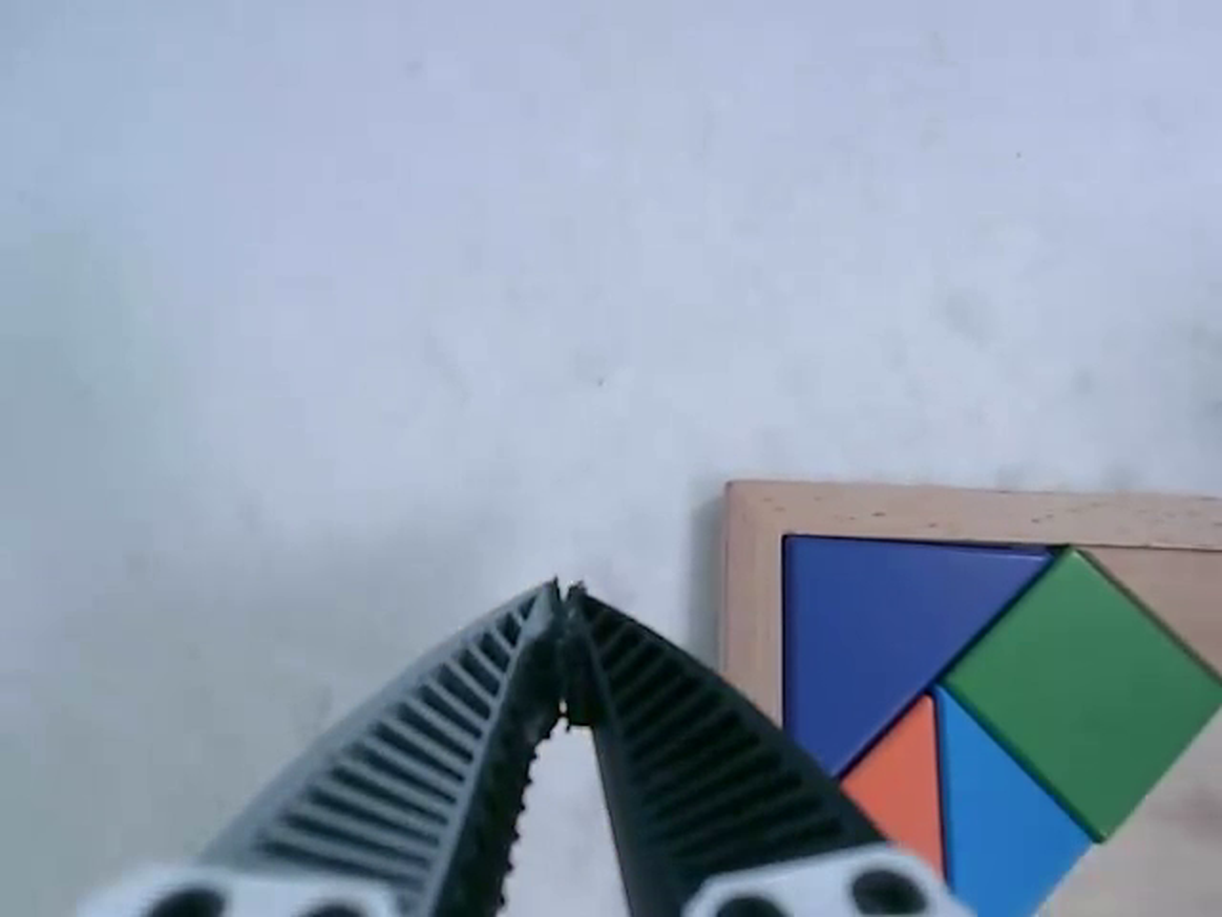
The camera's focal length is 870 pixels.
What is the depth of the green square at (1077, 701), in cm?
14.0
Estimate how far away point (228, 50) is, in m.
0.178
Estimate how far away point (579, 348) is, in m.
0.160
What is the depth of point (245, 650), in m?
0.145
